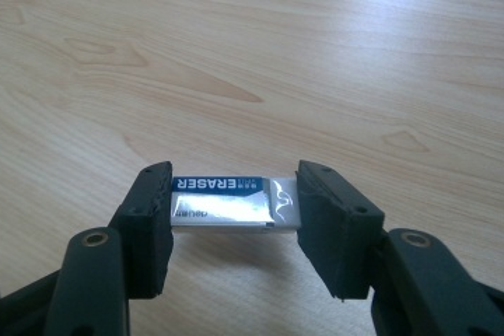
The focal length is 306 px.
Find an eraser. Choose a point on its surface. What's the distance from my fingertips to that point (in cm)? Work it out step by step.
Where the fingertips would meet: at (232, 185), depth ≈ 11.2 cm
Eraser: at (230, 203), depth ≈ 8.8 cm
Ahead = object depth - fingertip depth = 8.8 - 11.2 = -2.4 cm
Right of the fingertips ≈ -0.2 cm
Down from the fingertips ≈ 0.4 cm
Distance = sqrt(ahead^2 + right^2 + down^2) = sqrt((-2.4)^2 + (-0.2)^2 + 0.4^2) = 2.4 cm
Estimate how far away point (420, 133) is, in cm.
15.1
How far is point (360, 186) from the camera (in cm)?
14.0
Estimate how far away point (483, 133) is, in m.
0.150
